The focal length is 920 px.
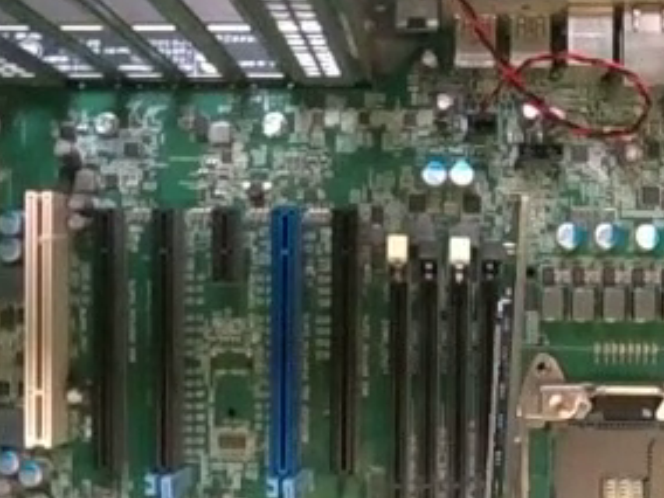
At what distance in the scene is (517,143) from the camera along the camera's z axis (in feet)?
1.009

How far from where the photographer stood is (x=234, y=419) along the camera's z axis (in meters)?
0.322

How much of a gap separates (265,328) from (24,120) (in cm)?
11.2

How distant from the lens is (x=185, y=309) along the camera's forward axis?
326 mm

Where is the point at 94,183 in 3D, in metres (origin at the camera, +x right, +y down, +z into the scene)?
(-0.081, -0.022, 0.329)

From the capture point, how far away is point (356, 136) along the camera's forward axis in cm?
32.3

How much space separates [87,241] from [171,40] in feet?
0.286

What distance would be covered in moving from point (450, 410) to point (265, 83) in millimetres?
130

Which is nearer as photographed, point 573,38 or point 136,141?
point 573,38

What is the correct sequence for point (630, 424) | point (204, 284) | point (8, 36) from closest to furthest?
point (8, 36)
point (630, 424)
point (204, 284)

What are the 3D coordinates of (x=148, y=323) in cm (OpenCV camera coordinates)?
(-6.3, 2.6, 32.6)

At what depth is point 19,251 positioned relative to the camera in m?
0.324

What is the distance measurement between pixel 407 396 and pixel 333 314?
0.038m

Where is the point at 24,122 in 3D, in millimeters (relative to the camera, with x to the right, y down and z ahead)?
(-107, -44, 336)

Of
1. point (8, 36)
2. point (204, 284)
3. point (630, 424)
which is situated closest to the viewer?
point (8, 36)

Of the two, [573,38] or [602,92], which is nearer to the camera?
[573,38]

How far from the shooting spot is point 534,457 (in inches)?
12.15

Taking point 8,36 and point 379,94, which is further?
point 379,94

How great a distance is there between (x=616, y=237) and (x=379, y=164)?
0.277ft

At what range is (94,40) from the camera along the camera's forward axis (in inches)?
11.08

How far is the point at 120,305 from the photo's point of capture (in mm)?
322

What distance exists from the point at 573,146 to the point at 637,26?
0.047 meters

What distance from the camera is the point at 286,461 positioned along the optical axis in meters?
0.308
